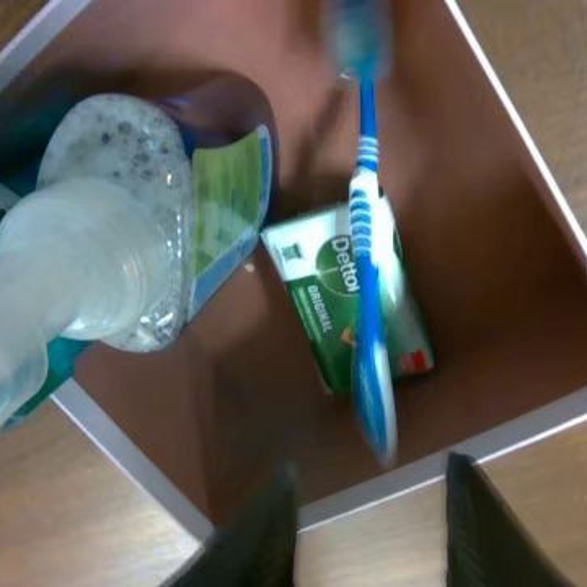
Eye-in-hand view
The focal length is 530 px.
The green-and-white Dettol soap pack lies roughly 148 millimeters from the fingertips.
